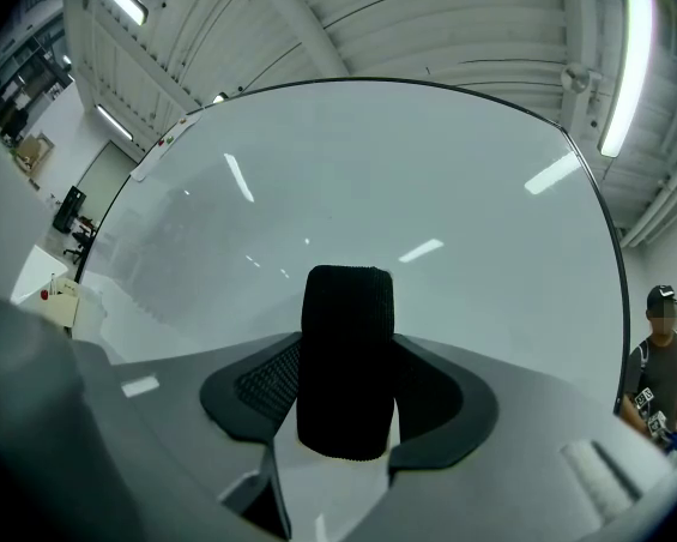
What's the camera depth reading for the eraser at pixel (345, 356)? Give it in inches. 3.7 inches
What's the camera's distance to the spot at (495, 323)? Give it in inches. 4.5 inches
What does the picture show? A gripper holds a black, ribbed block in front of a large whiteboard.
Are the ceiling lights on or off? The ceiling lights are on.
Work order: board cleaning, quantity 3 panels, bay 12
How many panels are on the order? 3 panels
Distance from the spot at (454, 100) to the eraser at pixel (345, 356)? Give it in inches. 13.6 inches
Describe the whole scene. A wide-angle view shows a large, glossy whiteboard in a room with a white ceiling and bright tube lights. Gripper fingers hold a dark, ribbed block in front of the board. A person in a dark cap stands at the right edge, and a desk area is visible at the far left.
